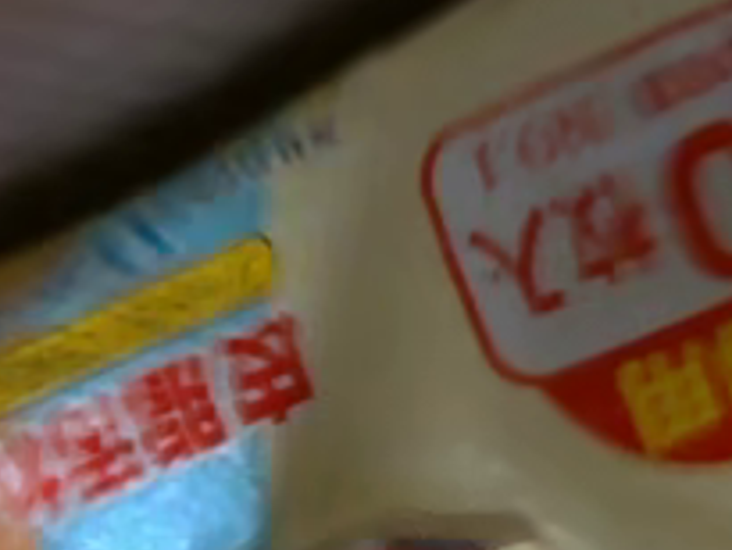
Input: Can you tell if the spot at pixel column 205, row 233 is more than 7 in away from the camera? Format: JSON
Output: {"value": false}
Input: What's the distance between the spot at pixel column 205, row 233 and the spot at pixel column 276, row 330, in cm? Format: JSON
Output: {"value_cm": 1.0}
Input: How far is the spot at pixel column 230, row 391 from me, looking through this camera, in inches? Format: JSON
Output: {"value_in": 3.9}
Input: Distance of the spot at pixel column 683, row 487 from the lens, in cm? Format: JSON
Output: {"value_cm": 9.0}
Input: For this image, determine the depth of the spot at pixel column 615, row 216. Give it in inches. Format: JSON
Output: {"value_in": 3.5}
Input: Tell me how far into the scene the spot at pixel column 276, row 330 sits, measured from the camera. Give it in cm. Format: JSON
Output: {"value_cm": 9.8}
